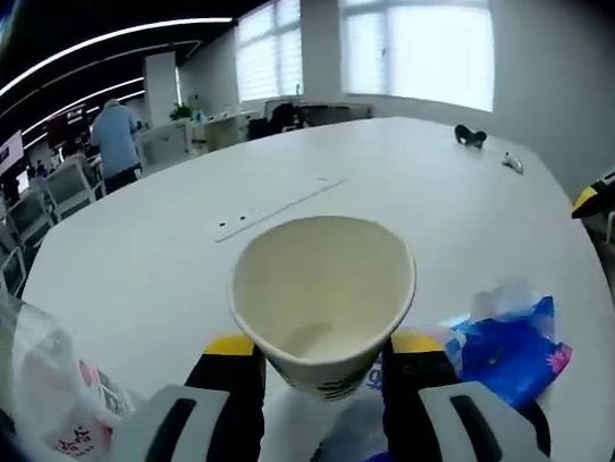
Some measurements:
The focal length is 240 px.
Q: Let me know the depth of the white table near 157,258. Answer in mm.
A: Depth: 295 mm.
Q: Can you estimate how far point 165,115 is from the white table near 157,258? Answer in mm.
A: It's about 5730 mm.
Q: From where this photo was taken, how far away is point 284,320? Answer in mm.
A: It's roughly 111 mm from the lens.
Q: how far away is point 376,32 from the camera in this shot
Answer in mm.
A: Maybe 1878 mm.
